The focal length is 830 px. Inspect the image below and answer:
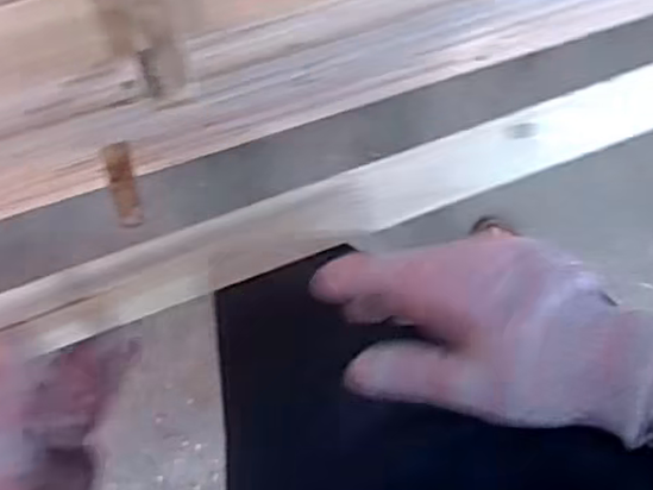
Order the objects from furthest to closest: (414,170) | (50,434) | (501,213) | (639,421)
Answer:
(501,213) → (414,170) → (50,434) → (639,421)

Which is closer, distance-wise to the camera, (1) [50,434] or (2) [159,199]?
(1) [50,434]

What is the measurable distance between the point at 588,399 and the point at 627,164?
3.511 ft

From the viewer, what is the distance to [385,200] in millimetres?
498

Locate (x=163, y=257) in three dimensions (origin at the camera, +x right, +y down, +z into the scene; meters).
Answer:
(-0.093, 0.007, 0.473)

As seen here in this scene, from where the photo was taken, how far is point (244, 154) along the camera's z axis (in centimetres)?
119.8

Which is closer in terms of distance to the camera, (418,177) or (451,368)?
(451,368)

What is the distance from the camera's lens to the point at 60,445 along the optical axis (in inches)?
18.28

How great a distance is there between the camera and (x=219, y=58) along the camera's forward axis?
527 millimetres

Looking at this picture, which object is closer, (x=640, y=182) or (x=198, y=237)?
(x=198, y=237)

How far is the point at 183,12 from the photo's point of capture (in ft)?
1.360

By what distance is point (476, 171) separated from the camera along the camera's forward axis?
20.07 inches

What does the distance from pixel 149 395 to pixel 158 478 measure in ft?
0.419

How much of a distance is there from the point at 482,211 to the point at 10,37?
3.186 feet

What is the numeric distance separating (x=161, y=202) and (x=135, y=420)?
33.3 centimetres

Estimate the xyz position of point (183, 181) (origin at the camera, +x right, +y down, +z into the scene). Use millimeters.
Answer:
(-203, -90, 1173)

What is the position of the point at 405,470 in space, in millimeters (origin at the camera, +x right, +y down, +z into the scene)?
(37, 107, 391)

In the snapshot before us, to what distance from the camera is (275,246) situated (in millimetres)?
487

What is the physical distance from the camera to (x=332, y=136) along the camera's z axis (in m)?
1.226

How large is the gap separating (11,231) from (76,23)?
78.5 centimetres

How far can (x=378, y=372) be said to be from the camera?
387 millimetres

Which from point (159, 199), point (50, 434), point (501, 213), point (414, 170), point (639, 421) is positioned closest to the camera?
point (639, 421)

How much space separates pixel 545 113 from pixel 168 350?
84.0cm
